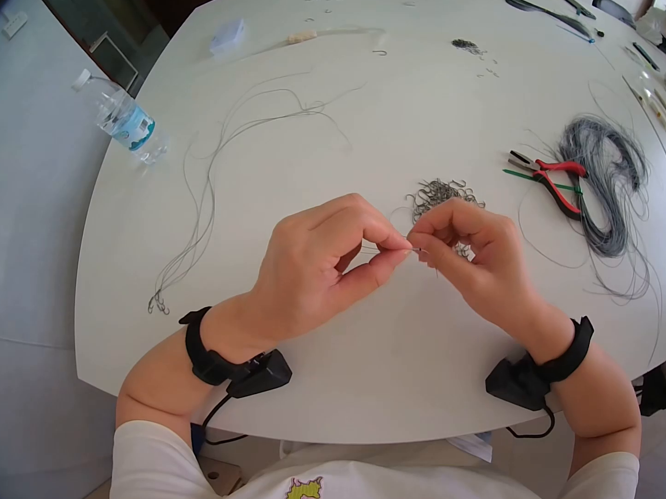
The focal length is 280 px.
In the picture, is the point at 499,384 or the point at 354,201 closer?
the point at 354,201

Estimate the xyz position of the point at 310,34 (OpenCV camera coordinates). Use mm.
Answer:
(-50, -398, 409)

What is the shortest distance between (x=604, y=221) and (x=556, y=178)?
0.305 feet

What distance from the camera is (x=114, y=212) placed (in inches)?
15.15

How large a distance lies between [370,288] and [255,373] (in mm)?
142

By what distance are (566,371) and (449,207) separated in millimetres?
178

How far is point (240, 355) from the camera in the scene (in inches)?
7.90

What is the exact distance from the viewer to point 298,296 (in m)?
0.17

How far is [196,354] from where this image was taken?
202mm

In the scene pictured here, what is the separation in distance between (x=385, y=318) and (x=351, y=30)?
1.553ft

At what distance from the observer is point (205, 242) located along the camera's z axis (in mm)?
325

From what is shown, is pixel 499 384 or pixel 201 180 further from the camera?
pixel 201 180

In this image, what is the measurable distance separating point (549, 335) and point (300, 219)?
208mm

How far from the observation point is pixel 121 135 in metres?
0.29

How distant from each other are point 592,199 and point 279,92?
45.9cm

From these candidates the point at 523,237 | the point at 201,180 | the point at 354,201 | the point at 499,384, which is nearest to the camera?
the point at 354,201

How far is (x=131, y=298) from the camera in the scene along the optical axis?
327mm

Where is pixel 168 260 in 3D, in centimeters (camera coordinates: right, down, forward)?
(-22.0, 1.4, 32.9)

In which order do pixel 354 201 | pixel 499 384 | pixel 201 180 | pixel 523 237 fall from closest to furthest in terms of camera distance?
pixel 354 201
pixel 499 384
pixel 523 237
pixel 201 180

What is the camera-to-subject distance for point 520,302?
0.557ft

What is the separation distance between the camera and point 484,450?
29.3cm

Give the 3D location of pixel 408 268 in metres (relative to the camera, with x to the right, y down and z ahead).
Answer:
(0.079, 0.019, 0.288)
